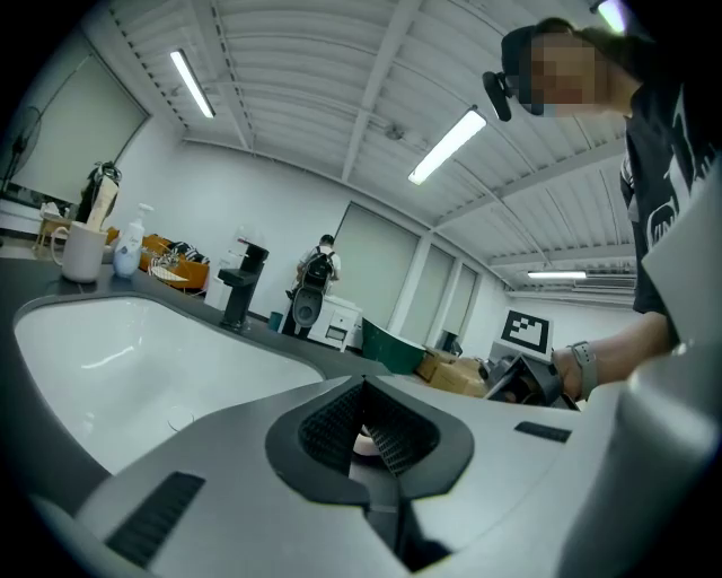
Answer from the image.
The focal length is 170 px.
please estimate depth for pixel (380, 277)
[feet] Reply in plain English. 10.7 ft, roughly.
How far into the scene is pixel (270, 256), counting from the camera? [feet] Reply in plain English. Pixel (270, 256) sits about 8.7 ft away.
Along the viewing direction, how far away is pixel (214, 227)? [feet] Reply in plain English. It's about 7.8 ft away.
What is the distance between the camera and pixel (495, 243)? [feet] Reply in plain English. 9.5 ft.
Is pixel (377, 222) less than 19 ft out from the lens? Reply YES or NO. YES
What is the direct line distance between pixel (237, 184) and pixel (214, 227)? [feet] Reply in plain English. About 2.9 ft, straight-line.
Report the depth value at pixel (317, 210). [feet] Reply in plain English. It's about 9.3 ft away.
